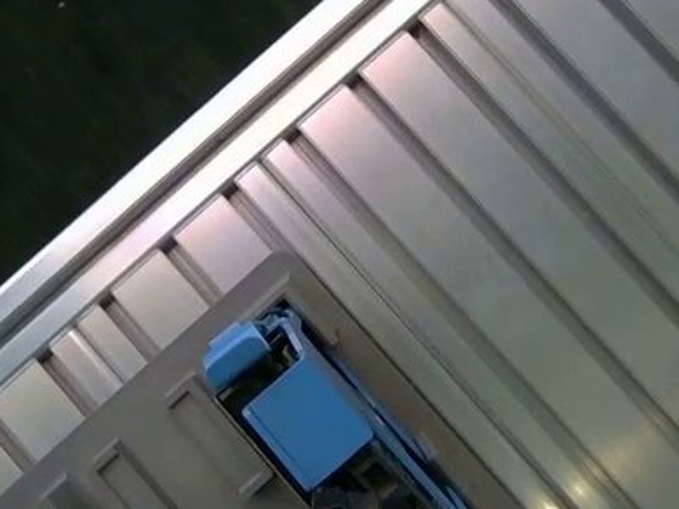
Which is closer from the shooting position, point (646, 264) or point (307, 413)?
point (307, 413)

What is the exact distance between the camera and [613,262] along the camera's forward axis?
1.094 ft

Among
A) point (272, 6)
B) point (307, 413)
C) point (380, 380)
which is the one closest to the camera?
point (307, 413)

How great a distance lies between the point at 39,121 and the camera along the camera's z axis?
1124 mm

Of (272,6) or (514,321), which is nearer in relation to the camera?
(514,321)

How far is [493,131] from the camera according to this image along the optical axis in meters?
0.333

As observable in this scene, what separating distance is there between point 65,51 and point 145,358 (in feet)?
3.184

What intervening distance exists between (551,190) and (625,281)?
0.055 metres

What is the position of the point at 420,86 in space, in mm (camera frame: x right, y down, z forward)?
(39, -81, 332)

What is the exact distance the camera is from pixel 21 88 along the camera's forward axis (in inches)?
44.32

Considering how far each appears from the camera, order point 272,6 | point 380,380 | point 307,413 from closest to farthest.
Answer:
point 307,413 < point 380,380 < point 272,6

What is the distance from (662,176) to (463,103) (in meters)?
0.101

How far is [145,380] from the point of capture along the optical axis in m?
0.317

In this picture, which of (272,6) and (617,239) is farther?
(272,6)

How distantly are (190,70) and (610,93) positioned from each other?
91.2cm

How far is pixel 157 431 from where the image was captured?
31.6cm

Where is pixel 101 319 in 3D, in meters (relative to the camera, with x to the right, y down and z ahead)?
(-0.114, 0.031, 0.325)

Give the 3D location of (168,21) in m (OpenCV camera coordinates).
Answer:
(-0.290, -0.393, 1.136)

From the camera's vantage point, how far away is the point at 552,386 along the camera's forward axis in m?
0.332

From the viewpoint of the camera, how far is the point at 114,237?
13.05 inches

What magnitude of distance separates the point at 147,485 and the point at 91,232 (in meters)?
0.120

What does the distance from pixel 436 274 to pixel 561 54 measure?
0.401 feet

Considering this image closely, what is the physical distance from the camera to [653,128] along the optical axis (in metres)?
0.335
